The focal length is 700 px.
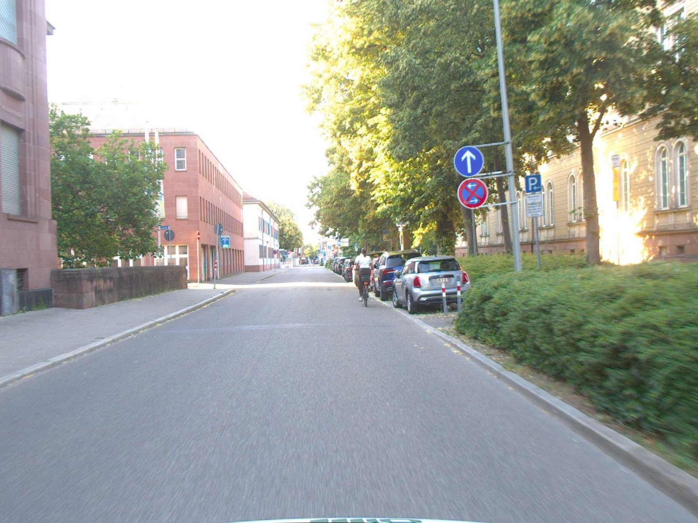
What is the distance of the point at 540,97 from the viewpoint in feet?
48.4

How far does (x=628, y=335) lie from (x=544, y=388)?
184 cm

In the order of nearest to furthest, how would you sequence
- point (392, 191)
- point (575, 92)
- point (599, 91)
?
point (599, 91) < point (575, 92) < point (392, 191)

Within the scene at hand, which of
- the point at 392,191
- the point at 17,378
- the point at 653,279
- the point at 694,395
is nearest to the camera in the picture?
the point at 694,395

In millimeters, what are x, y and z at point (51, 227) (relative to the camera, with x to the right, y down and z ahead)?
(-8659, -938, 20232)

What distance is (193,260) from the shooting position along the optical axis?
150 ft

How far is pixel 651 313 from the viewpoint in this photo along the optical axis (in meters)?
6.25

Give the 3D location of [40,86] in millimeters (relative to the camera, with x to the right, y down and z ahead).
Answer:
(-8798, -4761, 19800)

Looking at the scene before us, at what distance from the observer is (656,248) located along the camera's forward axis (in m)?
38.7

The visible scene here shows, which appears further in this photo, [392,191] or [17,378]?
[392,191]

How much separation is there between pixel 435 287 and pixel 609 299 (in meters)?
10.5

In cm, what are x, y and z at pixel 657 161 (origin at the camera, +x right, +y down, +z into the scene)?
(1666, -516, 3858)

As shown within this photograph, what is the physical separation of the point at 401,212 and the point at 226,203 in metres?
30.5

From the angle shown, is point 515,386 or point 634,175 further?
point 634,175

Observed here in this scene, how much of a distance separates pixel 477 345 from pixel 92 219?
1834cm

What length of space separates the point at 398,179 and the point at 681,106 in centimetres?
1918

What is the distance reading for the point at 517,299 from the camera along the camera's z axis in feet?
35.3

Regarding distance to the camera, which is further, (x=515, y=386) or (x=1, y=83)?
(x=1, y=83)

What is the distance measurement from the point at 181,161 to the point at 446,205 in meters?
19.2

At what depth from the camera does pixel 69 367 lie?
1065 cm

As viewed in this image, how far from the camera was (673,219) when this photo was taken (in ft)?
121

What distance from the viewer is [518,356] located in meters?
9.75

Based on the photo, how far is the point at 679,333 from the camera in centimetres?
574
